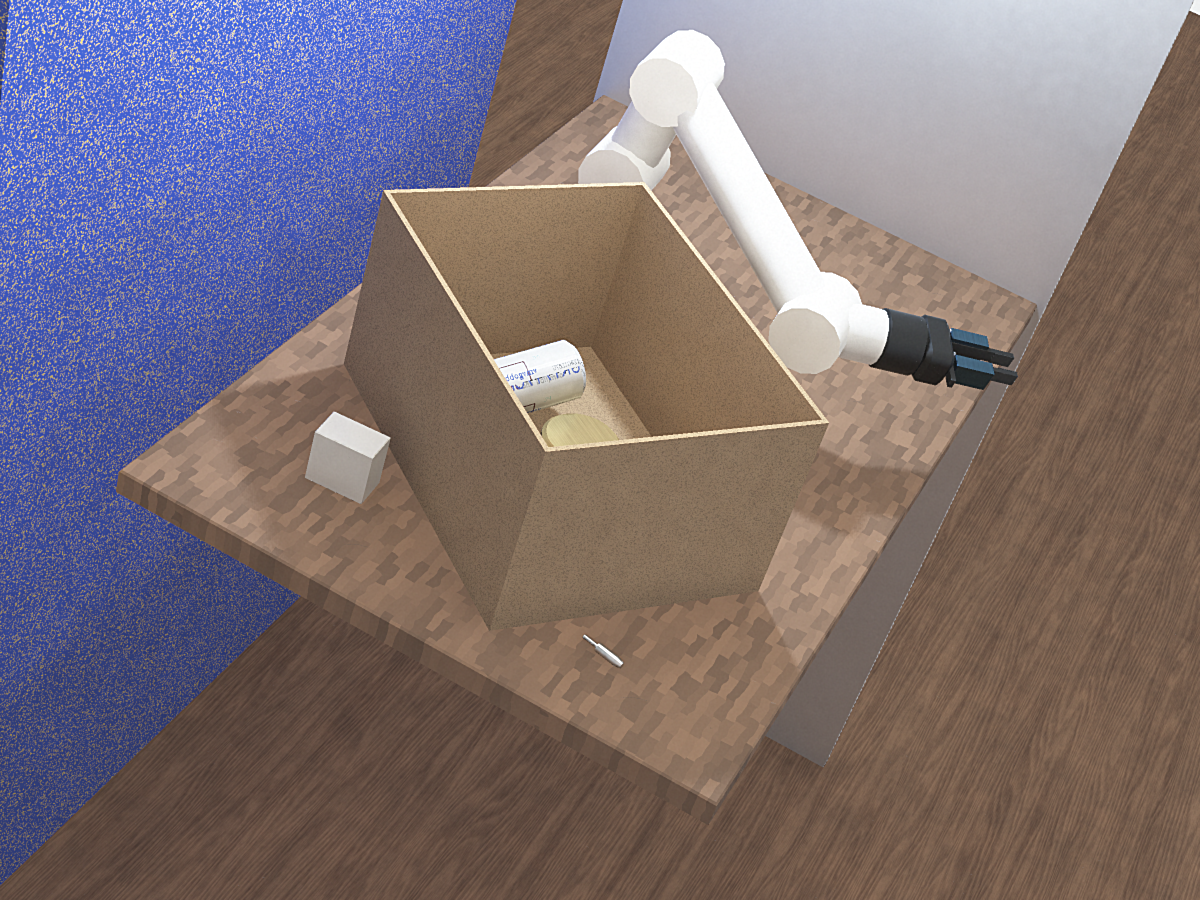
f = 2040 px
In camera coordinates, the plug @ [605, 653] has a depth of 1.90 metres.
In this image, the depth of point [509, 519] is roughly 1.84 metres.
The depth of point [375, 777] minus the depth of point [790, 668] comes out to 0.94 metres.
The block @ [347, 457] appears at a camera distance of 1.96 metres.
The camera depth at point [656, 438] is 1.82 metres.
Of the pair point [1024, 278] and point [663, 342], the one farther out is point [1024, 278].
